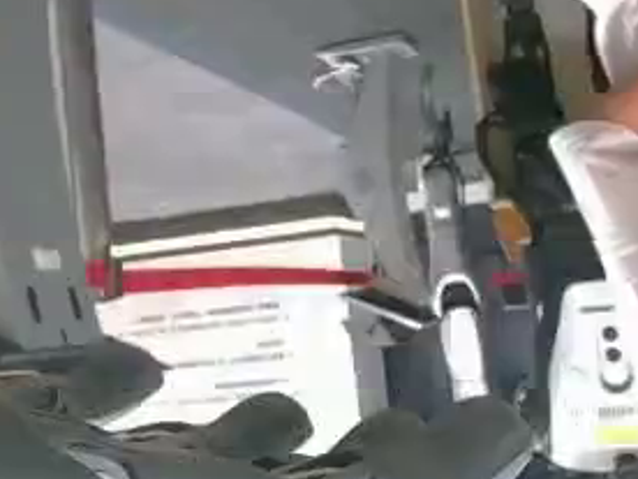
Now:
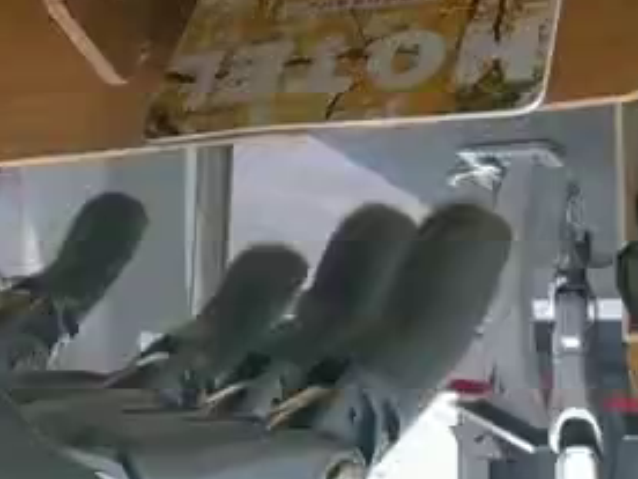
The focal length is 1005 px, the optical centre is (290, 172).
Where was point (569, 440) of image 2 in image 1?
[451, 303]
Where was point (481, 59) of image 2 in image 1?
out of view
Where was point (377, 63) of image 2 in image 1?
out of view
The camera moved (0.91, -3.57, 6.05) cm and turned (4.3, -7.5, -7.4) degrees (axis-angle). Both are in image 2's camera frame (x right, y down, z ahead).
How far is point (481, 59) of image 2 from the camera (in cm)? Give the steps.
Match in image 1: out of view, so can't triangulate
Depth ≈ 11.8 cm
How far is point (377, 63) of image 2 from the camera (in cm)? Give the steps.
Match in image 1: out of view, so can't triangulate
Depth ≈ 12.4 cm
